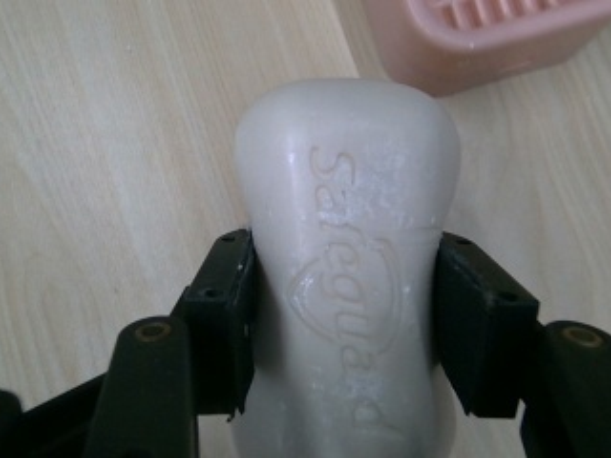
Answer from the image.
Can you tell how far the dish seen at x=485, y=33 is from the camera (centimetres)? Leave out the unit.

13

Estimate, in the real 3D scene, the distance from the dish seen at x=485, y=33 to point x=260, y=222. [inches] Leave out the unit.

4

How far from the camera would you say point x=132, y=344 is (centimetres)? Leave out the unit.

6

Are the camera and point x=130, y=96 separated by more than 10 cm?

yes

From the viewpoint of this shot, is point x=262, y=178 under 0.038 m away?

no

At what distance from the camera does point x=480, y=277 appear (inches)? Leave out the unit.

3

